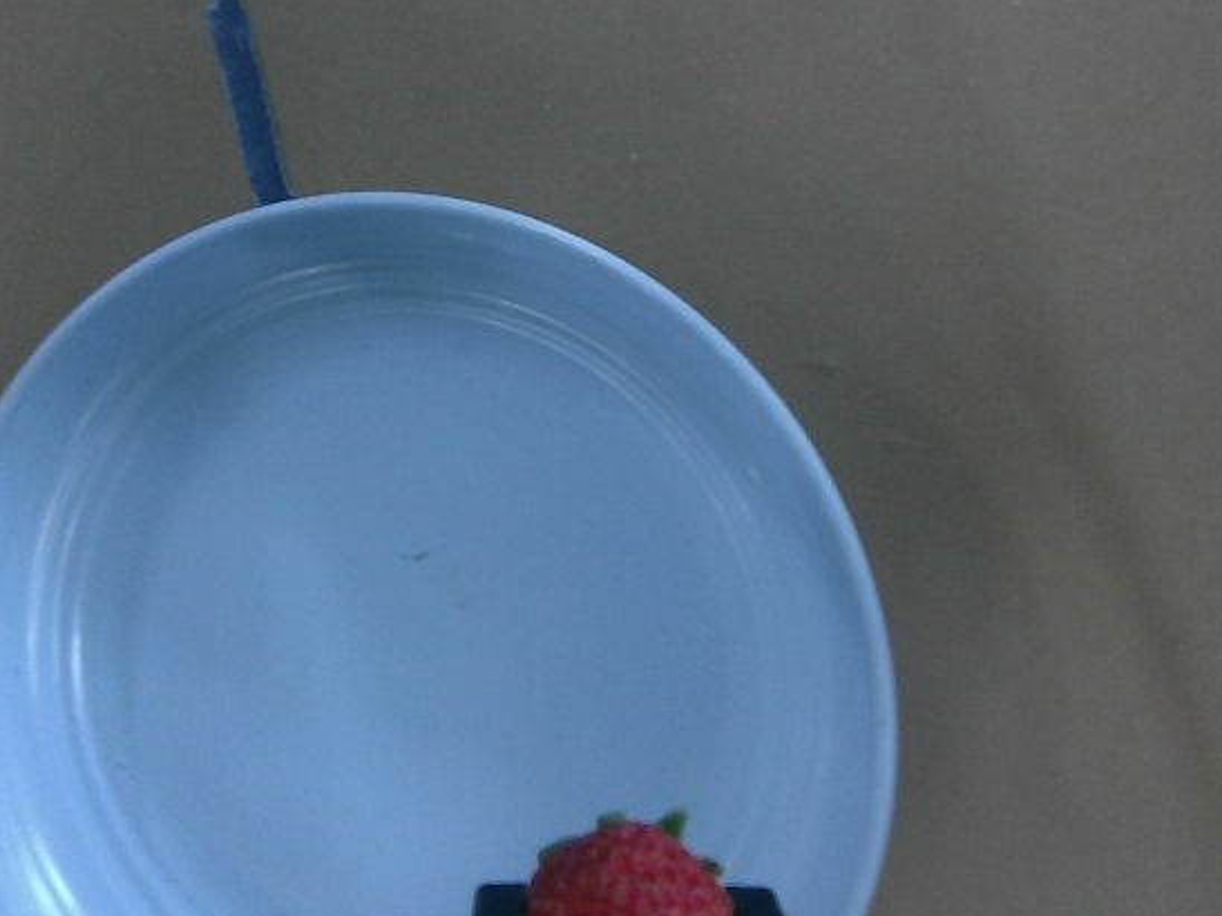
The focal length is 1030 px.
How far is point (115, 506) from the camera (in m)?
0.237
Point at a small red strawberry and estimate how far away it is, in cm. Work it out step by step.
Position in the image: (626, 879)
Edges: (537, 870), (720, 870)
Size in the image = 720 - 537 = 183 px
True size: about 2.6 cm
Depth = focal length * true size / size in the image = 1030 * 2.6 / 183 = 14.6 cm
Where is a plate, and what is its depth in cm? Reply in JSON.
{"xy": [380, 595], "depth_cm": 22.8}
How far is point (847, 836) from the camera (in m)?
0.190
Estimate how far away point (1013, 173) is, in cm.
20.6
